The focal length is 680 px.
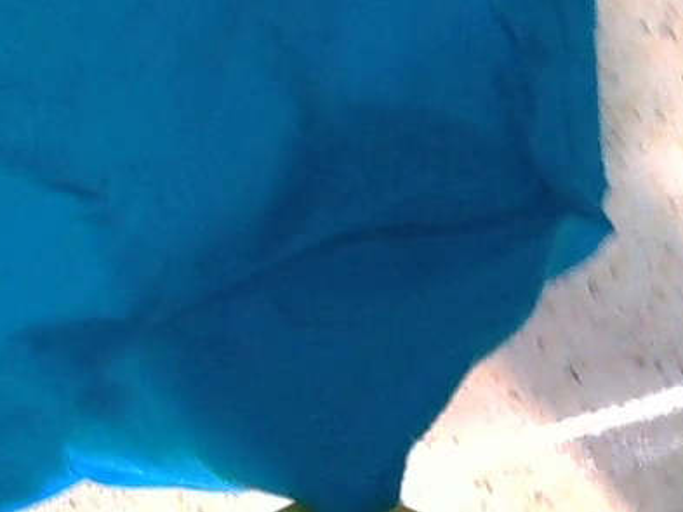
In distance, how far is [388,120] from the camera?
0.239 meters

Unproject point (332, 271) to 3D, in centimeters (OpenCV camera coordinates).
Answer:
(-0.3, 0.6, 23.9)

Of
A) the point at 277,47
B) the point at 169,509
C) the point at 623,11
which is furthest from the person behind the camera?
the point at 169,509

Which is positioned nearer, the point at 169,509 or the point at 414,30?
the point at 414,30

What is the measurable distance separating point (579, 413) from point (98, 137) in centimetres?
20.9

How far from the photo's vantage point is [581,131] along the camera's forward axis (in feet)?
0.726

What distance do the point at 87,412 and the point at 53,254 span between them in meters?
0.068

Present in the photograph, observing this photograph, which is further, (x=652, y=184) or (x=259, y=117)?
(x=259, y=117)

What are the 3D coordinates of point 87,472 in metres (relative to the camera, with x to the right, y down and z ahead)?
(-0.111, 0.095, 0.292)

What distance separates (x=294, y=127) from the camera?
0.812 ft

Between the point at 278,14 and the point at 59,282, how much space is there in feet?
0.468

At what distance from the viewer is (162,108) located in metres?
0.262

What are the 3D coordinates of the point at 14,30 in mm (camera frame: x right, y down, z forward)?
(-133, -92, 277)

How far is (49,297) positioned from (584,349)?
8.49 inches

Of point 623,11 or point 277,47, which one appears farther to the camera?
point 277,47

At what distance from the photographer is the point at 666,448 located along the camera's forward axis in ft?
0.745

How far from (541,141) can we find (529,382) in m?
0.083

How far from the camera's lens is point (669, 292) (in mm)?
220

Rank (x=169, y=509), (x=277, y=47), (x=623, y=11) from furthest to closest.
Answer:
(x=169, y=509)
(x=277, y=47)
(x=623, y=11)

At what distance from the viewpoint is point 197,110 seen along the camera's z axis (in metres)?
0.258

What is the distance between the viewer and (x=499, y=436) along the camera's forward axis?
0.244 meters

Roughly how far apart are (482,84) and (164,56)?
0.392ft

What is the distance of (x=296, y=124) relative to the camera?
24.7 centimetres
